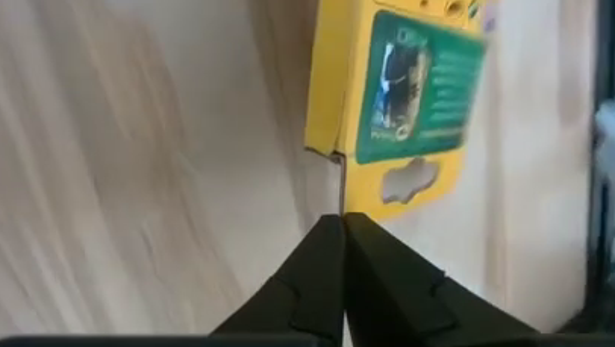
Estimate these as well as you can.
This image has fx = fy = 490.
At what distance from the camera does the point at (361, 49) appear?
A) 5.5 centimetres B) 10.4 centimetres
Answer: B
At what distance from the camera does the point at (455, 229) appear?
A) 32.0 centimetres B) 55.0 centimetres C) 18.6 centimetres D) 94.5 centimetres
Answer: C
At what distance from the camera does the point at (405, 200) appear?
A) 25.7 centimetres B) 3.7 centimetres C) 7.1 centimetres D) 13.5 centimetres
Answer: D
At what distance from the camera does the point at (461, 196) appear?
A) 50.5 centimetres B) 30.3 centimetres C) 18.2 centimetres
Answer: C
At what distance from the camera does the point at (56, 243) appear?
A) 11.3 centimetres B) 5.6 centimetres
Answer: A
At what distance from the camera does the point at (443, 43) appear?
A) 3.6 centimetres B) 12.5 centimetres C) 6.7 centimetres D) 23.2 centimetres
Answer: B
